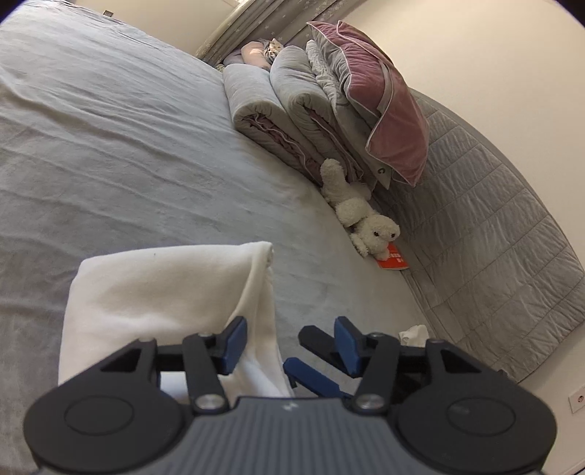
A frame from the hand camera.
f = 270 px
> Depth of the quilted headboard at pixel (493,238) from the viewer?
Approximately 78.5 cm.
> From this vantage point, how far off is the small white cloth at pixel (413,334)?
58.3 cm, roughly.
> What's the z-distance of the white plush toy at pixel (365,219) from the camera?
Depth: 77.5 cm.
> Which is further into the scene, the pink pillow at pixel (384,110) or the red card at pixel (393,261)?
The red card, it's more distant.
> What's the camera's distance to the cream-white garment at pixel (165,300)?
About 16.6 cm.
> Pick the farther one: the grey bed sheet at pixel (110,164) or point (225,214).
That's point (225,214).
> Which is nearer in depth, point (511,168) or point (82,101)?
I'd say point (82,101).
